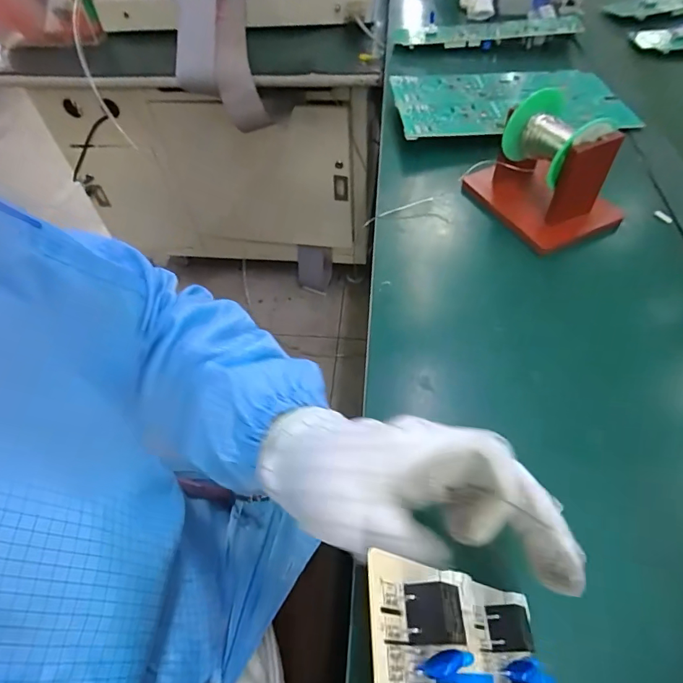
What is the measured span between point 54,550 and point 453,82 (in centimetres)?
68.5

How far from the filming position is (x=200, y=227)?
130.5 cm

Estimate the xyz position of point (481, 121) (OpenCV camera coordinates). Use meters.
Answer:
(0.177, -0.279, 0.558)

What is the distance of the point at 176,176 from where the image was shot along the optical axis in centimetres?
118.6

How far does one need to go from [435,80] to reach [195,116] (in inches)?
25.98

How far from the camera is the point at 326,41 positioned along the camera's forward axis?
92.1 cm

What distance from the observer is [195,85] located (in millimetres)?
928

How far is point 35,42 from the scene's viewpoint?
976 mm

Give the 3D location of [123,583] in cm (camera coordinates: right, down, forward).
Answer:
(-9.4, 10.3, 18.2)

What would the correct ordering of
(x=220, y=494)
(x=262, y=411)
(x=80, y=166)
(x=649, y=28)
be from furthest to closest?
(x=80, y=166)
(x=649, y=28)
(x=220, y=494)
(x=262, y=411)

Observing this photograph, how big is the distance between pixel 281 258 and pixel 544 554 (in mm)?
1271

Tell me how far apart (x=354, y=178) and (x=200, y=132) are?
15.78 inches

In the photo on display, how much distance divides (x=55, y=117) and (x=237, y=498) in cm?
116.2

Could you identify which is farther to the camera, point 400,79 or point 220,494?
point 400,79

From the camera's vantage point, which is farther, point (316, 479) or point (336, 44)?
point (336, 44)

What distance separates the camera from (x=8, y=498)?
0.159 metres

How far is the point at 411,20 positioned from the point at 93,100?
2.544 feet

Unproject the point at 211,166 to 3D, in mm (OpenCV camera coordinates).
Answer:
(-349, -468, 1151)

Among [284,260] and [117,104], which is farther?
[284,260]

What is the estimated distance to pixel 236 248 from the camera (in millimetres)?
1354

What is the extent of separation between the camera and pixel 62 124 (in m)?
1.102

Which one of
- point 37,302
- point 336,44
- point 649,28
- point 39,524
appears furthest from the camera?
point 336,44

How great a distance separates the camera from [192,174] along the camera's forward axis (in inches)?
46.31
